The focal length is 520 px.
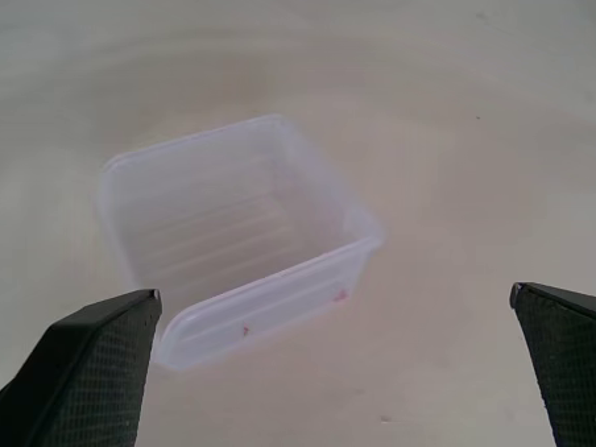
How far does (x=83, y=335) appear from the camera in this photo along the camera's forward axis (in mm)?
72

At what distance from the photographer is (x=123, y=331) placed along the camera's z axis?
83 mm

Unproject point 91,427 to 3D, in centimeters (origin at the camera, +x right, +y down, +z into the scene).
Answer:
(-2.8, 2.7, 6.8)

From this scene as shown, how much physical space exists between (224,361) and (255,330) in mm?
20

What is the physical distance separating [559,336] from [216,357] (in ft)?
0.506

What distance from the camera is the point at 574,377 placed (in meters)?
0.080

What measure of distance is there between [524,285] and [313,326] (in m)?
0.143

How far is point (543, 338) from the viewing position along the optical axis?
0.091 m

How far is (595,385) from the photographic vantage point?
75mm

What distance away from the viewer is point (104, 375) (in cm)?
7.4

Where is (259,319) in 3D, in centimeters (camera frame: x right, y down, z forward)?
(-1.7, 4.1, 22.1)

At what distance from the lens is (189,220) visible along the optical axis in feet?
0.913

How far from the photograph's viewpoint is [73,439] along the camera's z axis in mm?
63

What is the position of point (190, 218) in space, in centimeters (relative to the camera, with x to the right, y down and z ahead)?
(-5.7, -0.3, 27.9)

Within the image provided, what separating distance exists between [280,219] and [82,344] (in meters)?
0.215

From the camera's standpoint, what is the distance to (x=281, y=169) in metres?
0.310

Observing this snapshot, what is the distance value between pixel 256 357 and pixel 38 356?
15.4 centimetres
